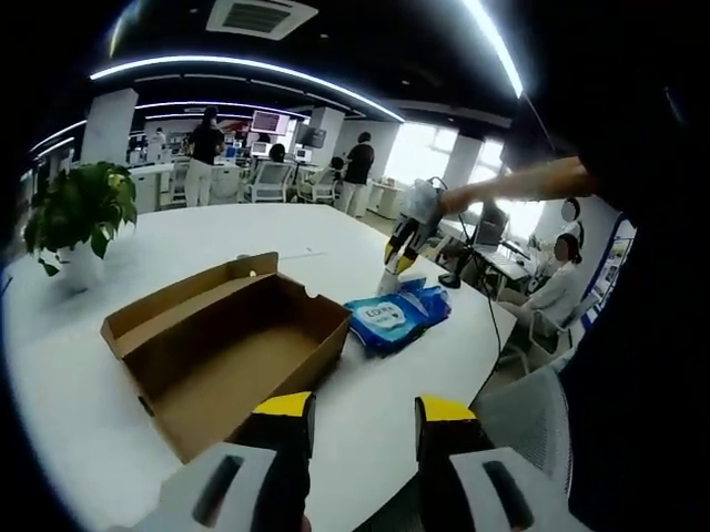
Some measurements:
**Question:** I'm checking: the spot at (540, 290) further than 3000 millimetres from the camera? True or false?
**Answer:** False

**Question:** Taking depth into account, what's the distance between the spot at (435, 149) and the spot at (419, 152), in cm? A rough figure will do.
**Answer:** 36 centimetres

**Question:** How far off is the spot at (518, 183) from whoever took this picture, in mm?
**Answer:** 340 millimetres

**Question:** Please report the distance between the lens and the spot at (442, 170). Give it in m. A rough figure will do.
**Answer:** 4.10 metres

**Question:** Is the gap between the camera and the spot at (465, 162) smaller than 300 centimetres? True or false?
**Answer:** False

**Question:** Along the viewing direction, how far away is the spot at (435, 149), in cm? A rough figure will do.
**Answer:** 406 centimetres

